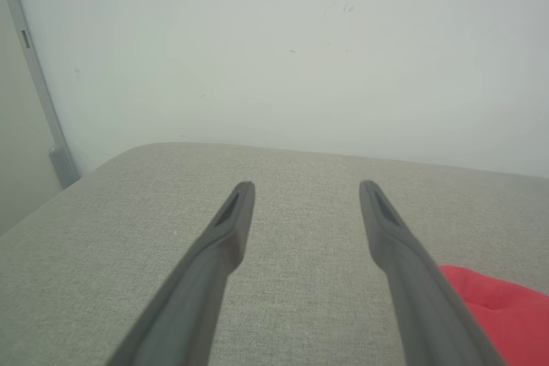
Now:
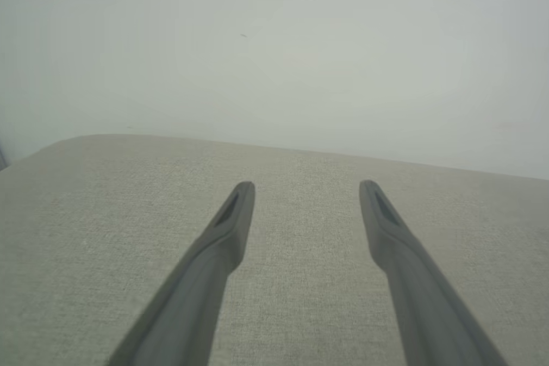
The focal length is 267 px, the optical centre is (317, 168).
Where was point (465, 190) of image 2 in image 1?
[508, 192]
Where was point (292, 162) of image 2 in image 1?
[338, 166]
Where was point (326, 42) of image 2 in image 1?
[367, 53]
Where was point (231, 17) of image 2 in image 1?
[279, 35]
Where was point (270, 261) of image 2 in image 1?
[332, 252]
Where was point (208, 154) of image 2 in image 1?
[263, 159]
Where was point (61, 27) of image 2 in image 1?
[130, 49]
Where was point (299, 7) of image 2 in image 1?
[341, 22]
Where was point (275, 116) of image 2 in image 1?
[317, 124]
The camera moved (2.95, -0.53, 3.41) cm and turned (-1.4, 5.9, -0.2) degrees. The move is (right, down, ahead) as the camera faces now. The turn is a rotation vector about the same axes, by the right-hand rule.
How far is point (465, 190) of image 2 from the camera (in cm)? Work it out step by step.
Match in image 1: (508, 192)
Lens distortion: small
With the camera's turn undone = (508, 192) rotated by (1.4, -5.9, 0.2) degrees = (469, 185)
Disparity in y = 185 - 190 = -5 px, too small to triangulate
Estimated depth ~ 41.6 cm
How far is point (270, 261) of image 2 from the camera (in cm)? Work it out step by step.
Match in image 1: (332, 252)
Lens distortion: small
With the camera's turn undone = (332, 252) rotated by (1.4, -5.9, 0.2) degrees = (304, 245)
Disparity in x = 304 - 270 = 34 px
Pixels from centre = 304 - 317 = -13 px
Depth = (focal length * move right - pixels from centre * move ahead) / disparity = (267 * 2.95 - (-13) * 3.41) / 34 = (787.65 - (-44.33)) / 34 = 831.98 / 34 = 24.5 cm
